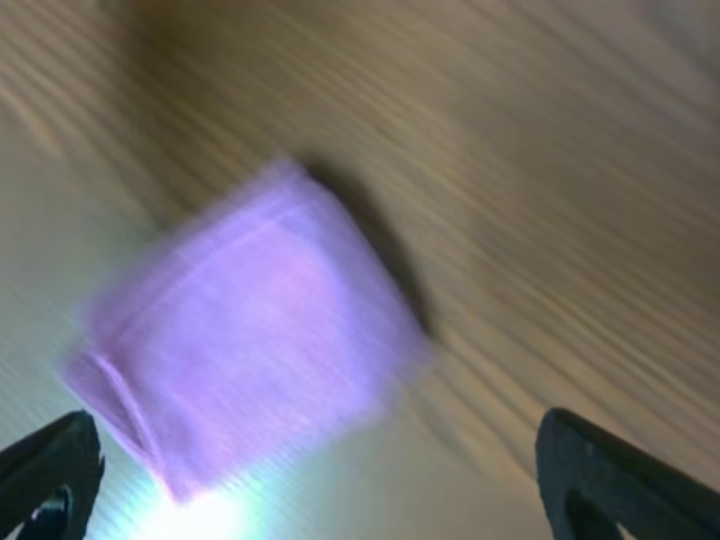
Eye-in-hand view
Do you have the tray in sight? no
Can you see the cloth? yes
